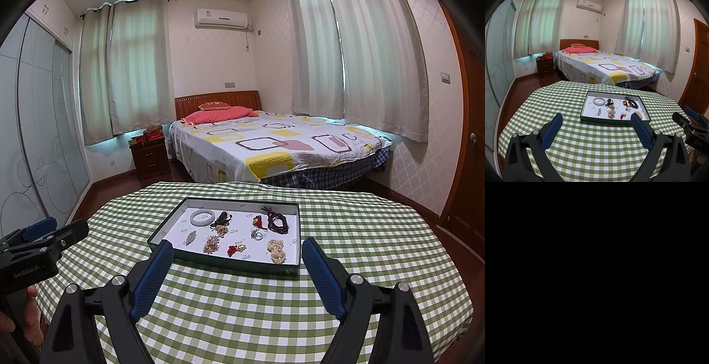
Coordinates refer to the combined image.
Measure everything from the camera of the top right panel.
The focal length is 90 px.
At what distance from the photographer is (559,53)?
1844 millimetres

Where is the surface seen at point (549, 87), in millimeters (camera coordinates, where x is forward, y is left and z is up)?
(580, 355, 23)

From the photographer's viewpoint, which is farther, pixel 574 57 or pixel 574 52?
pixel 574 52

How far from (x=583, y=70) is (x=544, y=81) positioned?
133.2cm

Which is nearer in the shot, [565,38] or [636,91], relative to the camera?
[636,91]

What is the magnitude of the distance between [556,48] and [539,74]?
2.760ft

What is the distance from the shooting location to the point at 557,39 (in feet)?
6.035

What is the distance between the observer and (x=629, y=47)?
5.902ft

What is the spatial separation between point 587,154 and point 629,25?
7.761 ft

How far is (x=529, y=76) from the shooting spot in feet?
6.190

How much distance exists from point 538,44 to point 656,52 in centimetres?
275.9

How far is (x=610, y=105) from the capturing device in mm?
462

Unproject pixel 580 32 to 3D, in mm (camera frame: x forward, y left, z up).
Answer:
(2250, 538, 1828)

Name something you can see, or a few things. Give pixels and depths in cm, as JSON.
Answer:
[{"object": "pink pillow", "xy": [580, 50], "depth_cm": 202.7}, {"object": "green-and-white checked tablecloth", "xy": [583, 140], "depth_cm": 27.6}, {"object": "white bedspread", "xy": [603, 67], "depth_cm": 88.1}]

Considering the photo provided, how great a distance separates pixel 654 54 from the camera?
1.357 meters

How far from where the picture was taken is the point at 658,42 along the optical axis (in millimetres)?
1189

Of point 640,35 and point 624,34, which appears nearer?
point 640,35

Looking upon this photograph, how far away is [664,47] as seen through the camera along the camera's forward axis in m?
1.132
